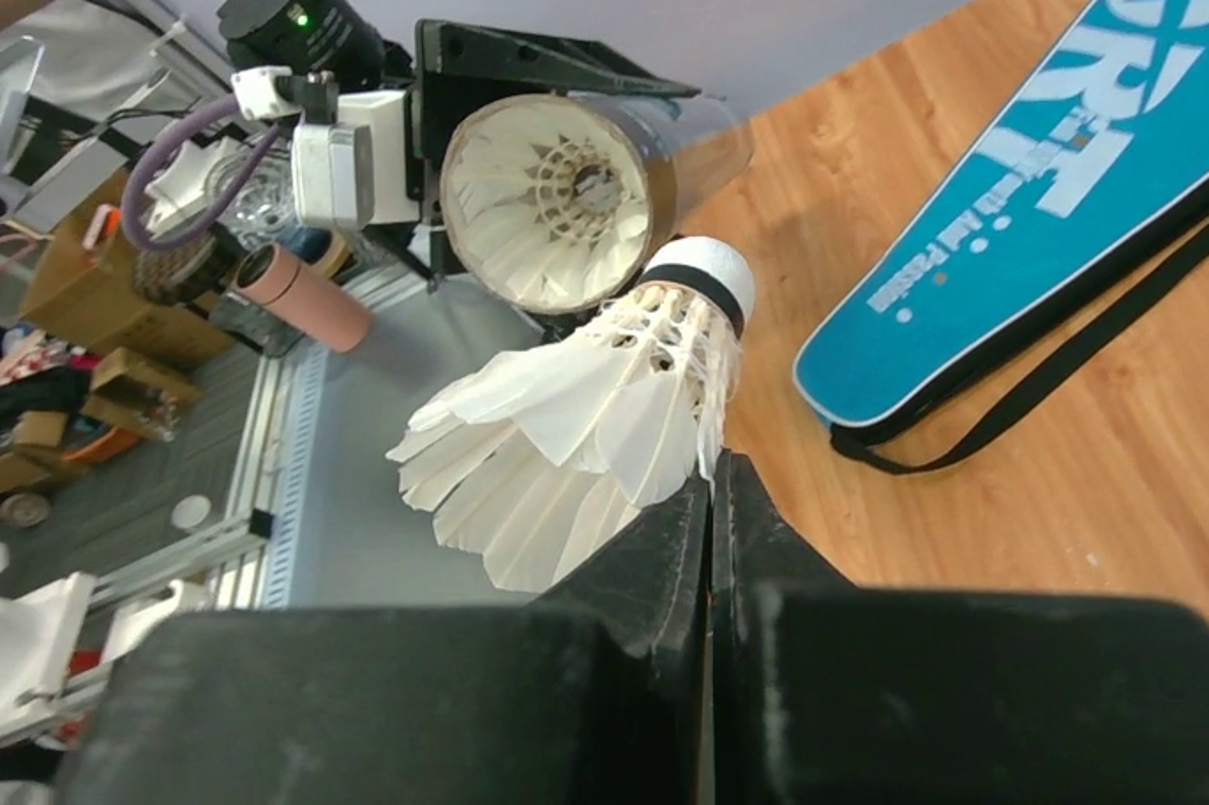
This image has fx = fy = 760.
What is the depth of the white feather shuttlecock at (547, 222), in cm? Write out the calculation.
True span ≈ 6.8 cm
Opposite edges: (547, 96), (547, 313)
Span in the image = 313 − 96 = 217 px
Depth = focal length × true span ÷ span in the image = 760 × 6.8 ÷ 217 = 23.8 cm
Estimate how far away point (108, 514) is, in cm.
255.9
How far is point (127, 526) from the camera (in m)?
2.468
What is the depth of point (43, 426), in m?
2.664
